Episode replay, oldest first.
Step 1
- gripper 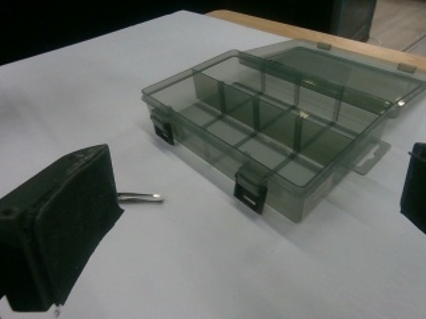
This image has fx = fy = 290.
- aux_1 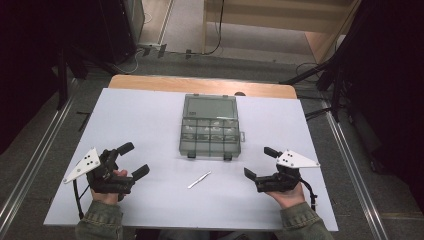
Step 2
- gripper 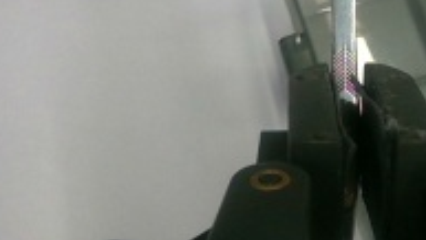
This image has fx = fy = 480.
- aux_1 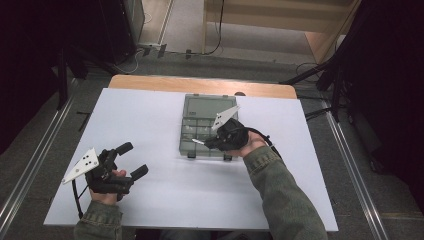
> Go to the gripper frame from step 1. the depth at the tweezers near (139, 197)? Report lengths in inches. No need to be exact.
About 9 inches.
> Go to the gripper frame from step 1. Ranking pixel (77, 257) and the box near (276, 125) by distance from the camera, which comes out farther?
The box near (276, 125).
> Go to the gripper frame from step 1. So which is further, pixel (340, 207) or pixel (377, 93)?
Pixel (377, 93).
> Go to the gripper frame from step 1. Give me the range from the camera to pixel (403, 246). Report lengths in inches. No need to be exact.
About 7 inches.
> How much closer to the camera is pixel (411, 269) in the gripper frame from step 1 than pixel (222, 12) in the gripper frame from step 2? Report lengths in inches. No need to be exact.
2 inches.
